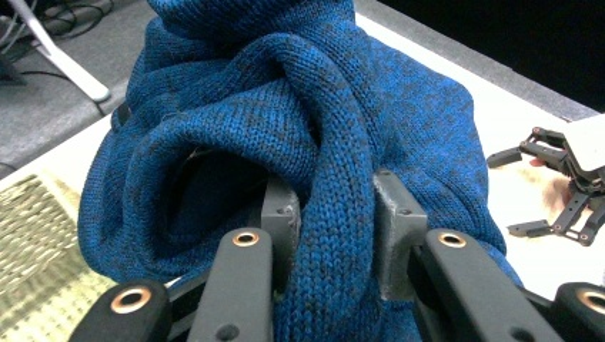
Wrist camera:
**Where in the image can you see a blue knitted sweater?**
column 300, row 134

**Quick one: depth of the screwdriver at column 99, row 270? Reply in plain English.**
I can't see the screwdriver here.

